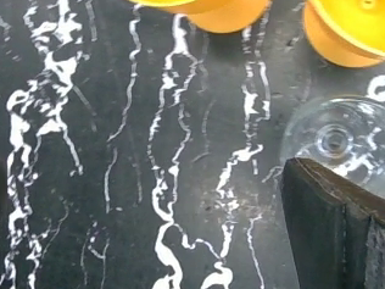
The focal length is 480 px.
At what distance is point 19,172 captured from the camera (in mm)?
409

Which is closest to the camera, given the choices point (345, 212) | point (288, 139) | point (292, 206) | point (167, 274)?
point (345, 212)

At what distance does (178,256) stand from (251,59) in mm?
166

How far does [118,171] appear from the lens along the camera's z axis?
391 millimetres

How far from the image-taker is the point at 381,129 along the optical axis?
34.5 centimetres

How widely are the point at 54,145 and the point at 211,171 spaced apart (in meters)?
0.134

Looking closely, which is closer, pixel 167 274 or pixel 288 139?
pixel 288 139

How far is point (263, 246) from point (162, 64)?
0.527 feet

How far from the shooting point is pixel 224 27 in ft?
1.162

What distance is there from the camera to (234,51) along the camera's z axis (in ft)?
1.182

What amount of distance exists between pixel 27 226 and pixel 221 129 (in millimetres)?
189

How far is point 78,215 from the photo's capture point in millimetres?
403

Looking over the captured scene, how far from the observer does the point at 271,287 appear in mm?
378

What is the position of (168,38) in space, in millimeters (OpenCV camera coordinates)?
(-19, -83, 369)

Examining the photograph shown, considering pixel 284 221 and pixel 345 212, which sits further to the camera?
pixel 284 221

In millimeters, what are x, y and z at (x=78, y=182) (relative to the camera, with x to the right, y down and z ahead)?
(-95, 31, 399)

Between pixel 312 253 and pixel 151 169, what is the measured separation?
0.268 metres

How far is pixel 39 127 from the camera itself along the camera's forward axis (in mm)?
400

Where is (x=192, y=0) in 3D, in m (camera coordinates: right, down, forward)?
(0.000, -0.061, 0.201)

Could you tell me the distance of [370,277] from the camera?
0.093 m

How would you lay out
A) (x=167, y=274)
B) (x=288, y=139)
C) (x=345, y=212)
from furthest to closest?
1. (x=167, y=274)
2. (x=288, y=139)
3. (x=345, y=212)

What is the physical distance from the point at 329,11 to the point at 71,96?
21.9 cm

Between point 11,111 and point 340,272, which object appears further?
point 11,111
